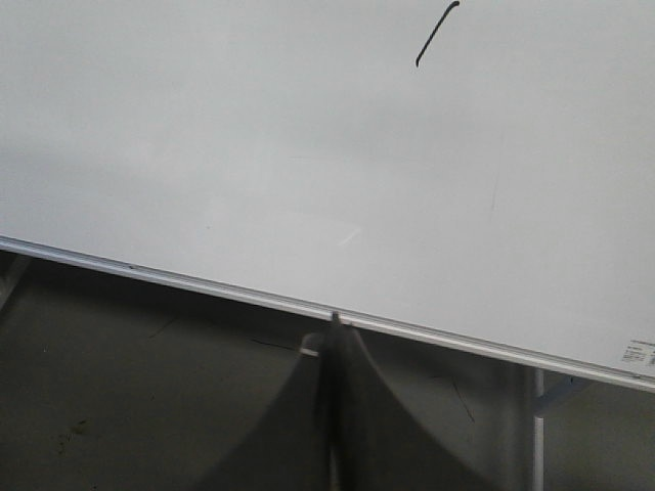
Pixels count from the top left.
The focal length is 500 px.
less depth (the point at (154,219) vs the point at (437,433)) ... the point at (154,219)
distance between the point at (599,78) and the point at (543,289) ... 187 mm
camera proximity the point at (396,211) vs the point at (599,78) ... the point at (599,78)
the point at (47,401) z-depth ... 1144 mm
